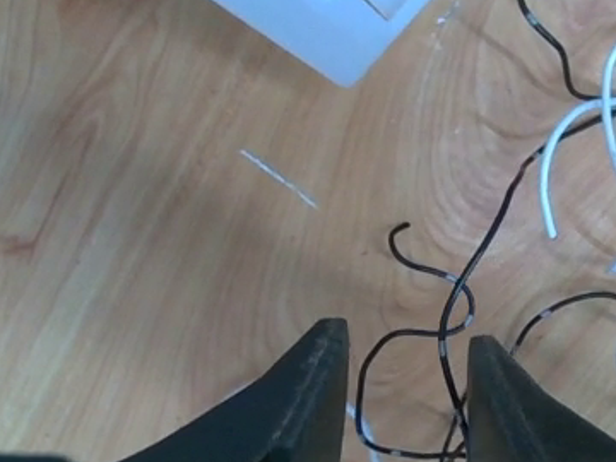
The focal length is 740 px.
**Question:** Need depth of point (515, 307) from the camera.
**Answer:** 19.2cm

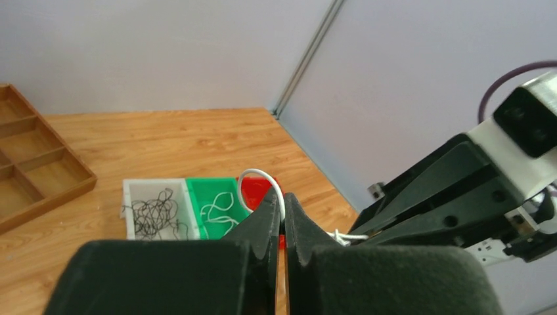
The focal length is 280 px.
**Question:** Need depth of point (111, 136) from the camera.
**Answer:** 70.2cm

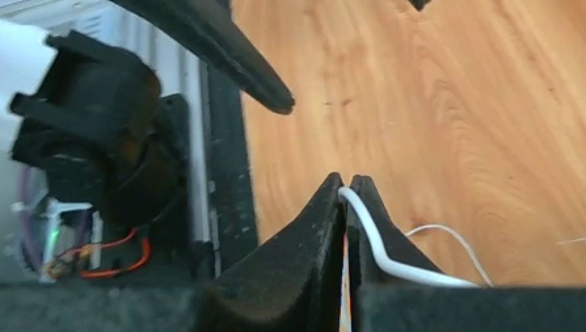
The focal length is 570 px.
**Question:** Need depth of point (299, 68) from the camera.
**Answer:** 50.9cm

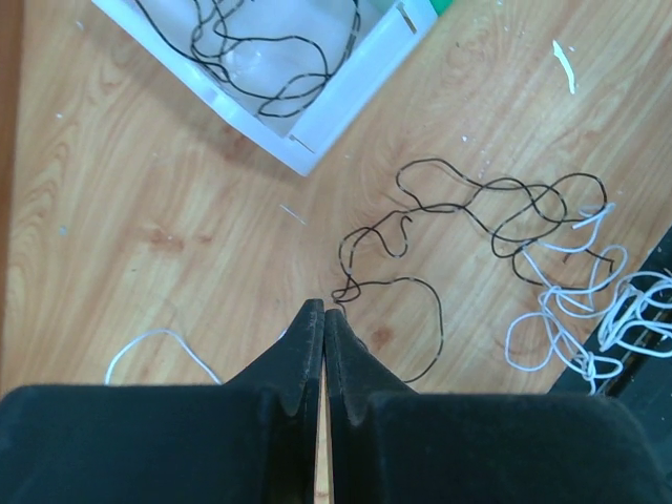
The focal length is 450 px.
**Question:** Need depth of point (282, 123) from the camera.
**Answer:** 26.9cm

